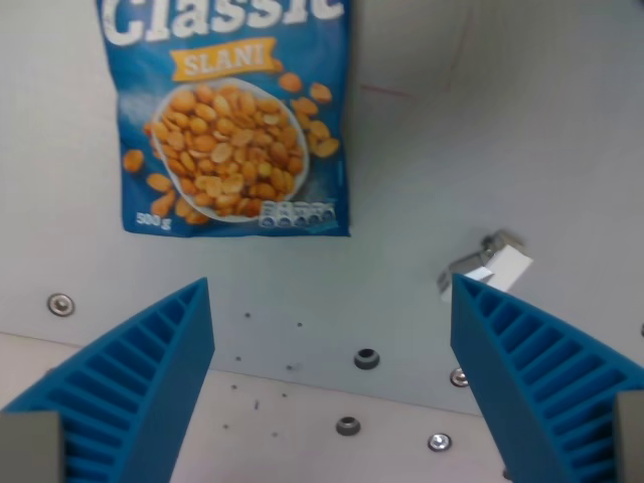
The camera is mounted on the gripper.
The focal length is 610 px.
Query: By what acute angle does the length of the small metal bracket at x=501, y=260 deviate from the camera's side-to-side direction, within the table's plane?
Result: 39 deg.
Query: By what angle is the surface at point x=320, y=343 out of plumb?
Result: 90 deg.
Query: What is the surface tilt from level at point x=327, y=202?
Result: 14 deg.
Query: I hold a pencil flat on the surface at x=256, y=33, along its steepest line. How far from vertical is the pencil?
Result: 82 deg.
